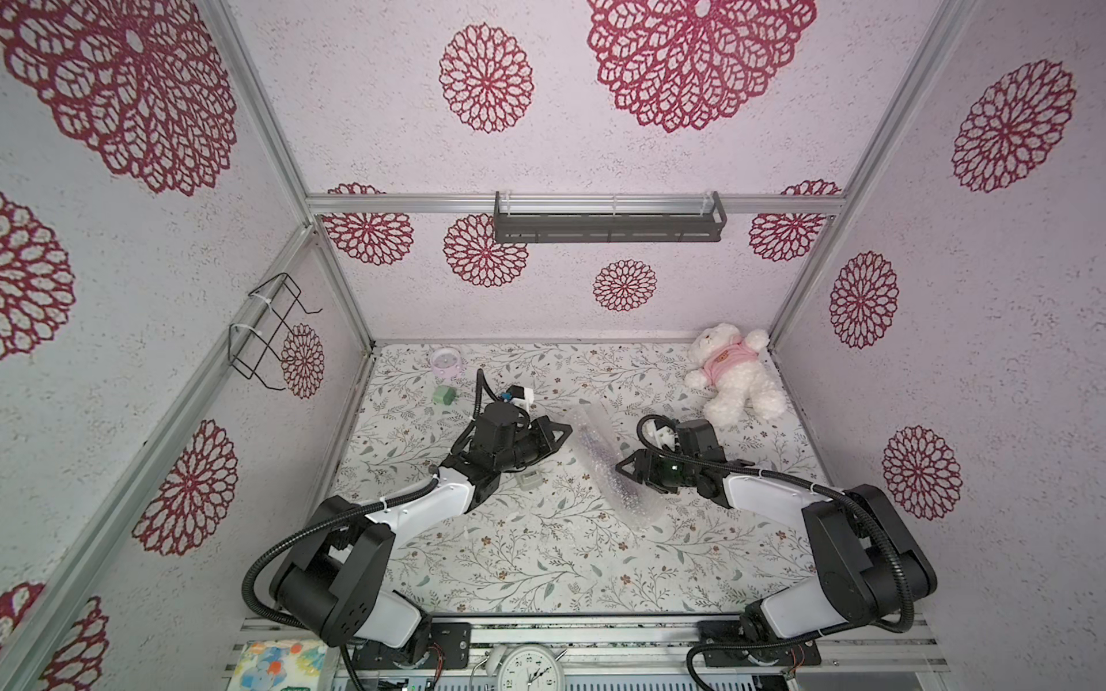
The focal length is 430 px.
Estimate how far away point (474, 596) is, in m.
0.812
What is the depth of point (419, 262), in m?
1.075
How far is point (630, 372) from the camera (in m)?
1.173
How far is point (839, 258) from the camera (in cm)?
101.7
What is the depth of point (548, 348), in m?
1.226
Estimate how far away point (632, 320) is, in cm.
124.2
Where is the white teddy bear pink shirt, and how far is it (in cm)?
(728, 363), 107.0 cm
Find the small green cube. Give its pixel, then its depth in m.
(441, 395), 1.094 m
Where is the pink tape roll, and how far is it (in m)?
(448, 365), 1.151 m
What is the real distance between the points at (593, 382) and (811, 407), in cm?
57.8
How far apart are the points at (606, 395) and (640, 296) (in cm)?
29.4
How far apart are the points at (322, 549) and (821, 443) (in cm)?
111.0
